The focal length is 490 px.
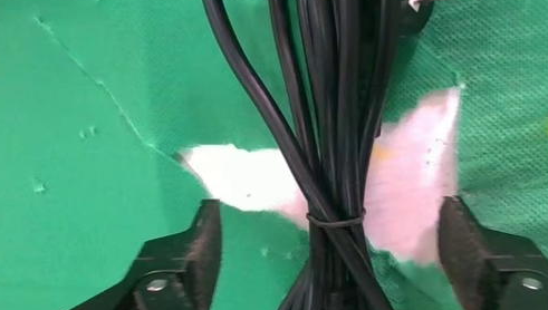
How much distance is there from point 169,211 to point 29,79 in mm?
75

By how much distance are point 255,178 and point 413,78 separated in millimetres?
61

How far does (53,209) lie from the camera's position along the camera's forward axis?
201mm

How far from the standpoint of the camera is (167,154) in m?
0.177

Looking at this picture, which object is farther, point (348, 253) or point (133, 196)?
point (133, 196)

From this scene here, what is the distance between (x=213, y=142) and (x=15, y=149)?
0.091 metres

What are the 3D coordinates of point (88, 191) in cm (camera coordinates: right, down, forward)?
(-7.2, 1.5, 19.3)

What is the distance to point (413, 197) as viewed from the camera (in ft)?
0.463

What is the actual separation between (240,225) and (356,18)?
81mm

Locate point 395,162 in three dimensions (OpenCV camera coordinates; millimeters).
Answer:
(36, 2, 141)

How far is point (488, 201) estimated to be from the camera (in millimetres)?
133

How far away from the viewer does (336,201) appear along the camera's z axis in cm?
13.7

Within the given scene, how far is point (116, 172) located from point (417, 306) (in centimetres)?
11.9

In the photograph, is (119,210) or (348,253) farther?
(119,210)

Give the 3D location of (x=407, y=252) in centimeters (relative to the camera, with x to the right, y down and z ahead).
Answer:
(4.1, 3.0, 14.4)

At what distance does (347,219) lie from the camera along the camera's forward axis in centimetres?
13.6

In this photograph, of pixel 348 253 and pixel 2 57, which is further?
pixel 2 57

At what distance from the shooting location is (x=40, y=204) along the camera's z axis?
0.203m

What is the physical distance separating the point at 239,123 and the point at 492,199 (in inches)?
3.24

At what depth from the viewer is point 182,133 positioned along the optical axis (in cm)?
17.3

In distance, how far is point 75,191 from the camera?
195 mm
